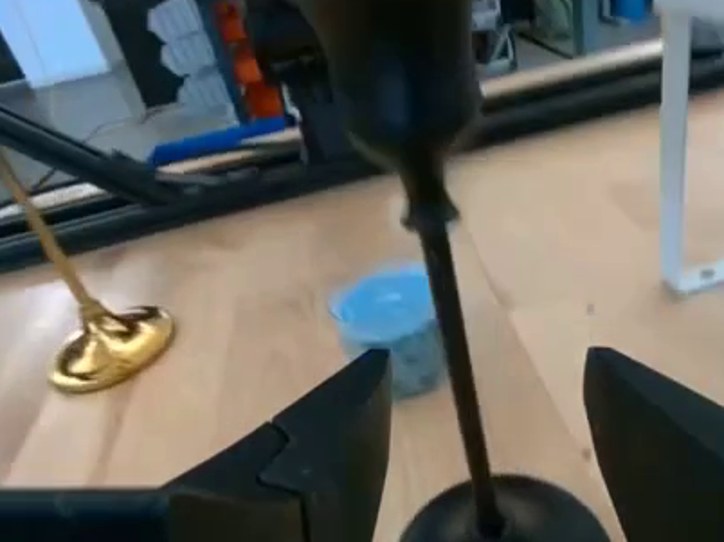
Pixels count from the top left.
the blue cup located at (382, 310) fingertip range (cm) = 14
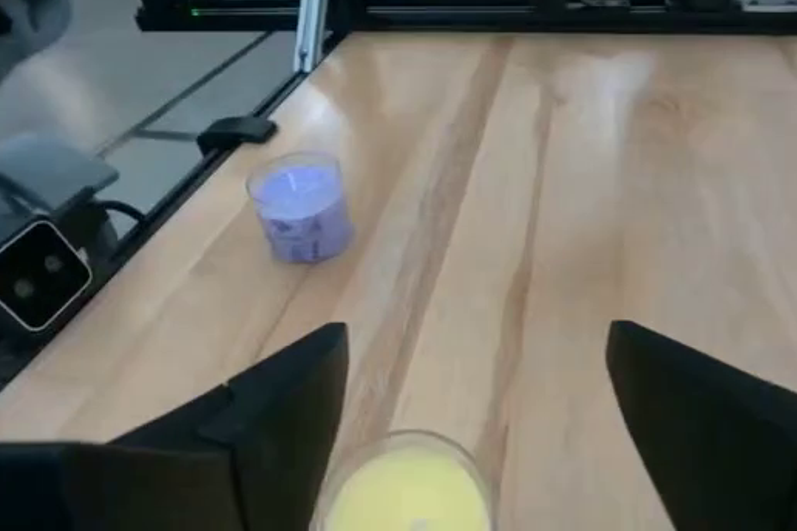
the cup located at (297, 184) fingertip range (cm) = 19
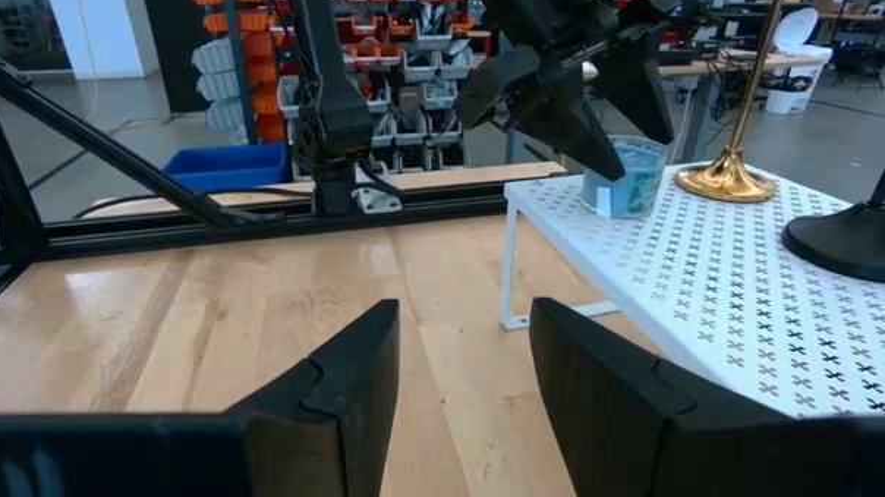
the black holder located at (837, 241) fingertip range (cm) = 27
